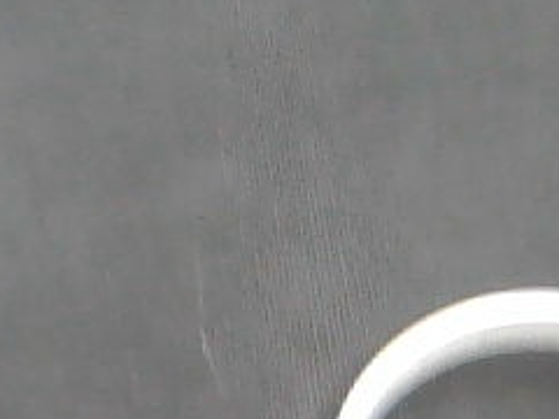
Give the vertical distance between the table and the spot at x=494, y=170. The spot at x=494, y=170 is 0.0 cm above the table.
